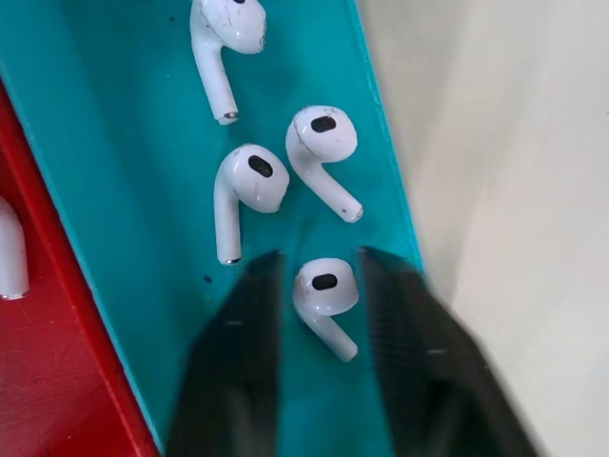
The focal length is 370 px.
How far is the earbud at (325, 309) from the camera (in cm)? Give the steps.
Physical size ≈ 1.5 cm
Opposite edges: (295, 309), (348, 310)
Size in the image = sqrt((348 - 295)^2 + (310 - 309)^2) = 53 px
Distance = focal length * physical size / size in the image = 370 * 1.5 / 53 = 10.5 cm
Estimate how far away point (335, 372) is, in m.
0.112
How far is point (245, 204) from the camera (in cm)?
10.6
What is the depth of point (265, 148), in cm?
10.2
